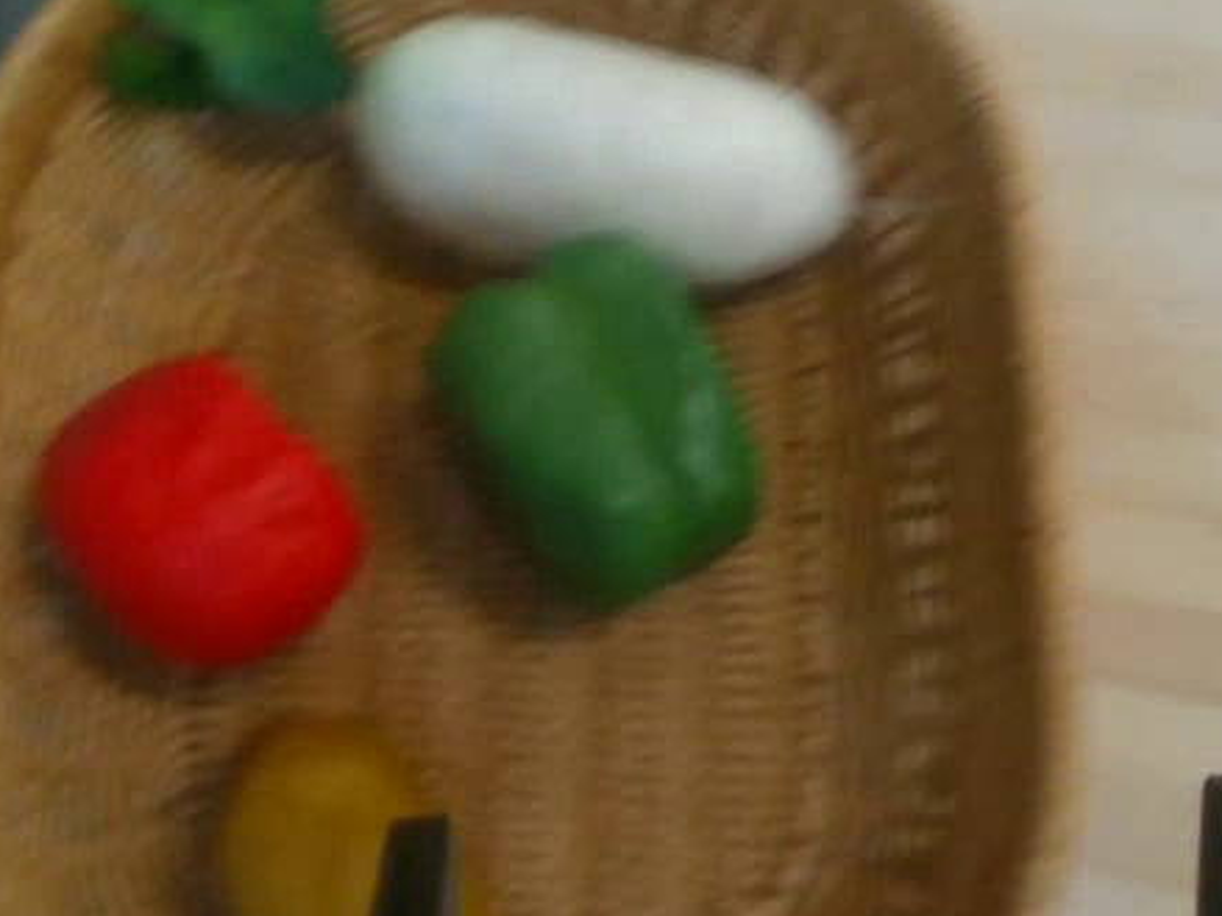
A gripper closing on the red pepper located at <204, 524> needs an opening of about 74 mm.
The real width of the green pepper located at <580, 374> is roughly 60 mm.
From where the picture was taken, the basket is about 421 mm away.
The red pepper located at <204, 524> lies at a distance from the green pepper located at <580, 374> of about 94 mm.
